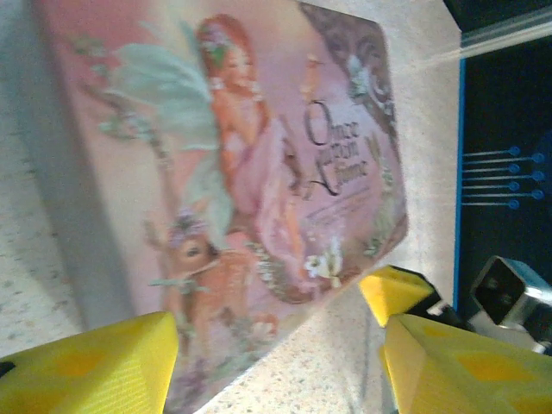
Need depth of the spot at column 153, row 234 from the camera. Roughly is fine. 12 cm
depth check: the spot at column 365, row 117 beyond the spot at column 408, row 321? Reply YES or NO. YES
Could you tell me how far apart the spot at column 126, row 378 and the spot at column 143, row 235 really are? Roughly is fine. 6 cm
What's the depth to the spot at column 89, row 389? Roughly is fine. 6 cm
